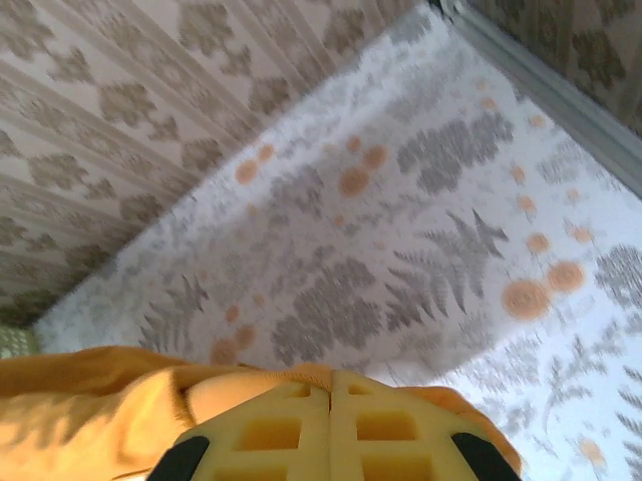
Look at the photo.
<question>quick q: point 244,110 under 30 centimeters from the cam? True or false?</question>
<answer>false</answer>
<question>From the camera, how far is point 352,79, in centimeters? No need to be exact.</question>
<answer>approximately 55 centimeters</answer>
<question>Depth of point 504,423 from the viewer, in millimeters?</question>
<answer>approximately 349 millimeters</answer>
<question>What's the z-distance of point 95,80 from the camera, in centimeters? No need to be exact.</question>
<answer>approximately 46 centimeters</answer>
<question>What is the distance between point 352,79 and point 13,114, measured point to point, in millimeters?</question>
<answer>approximately 421 millimeters</answer>
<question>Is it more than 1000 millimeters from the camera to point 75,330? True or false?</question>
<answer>false</answer>
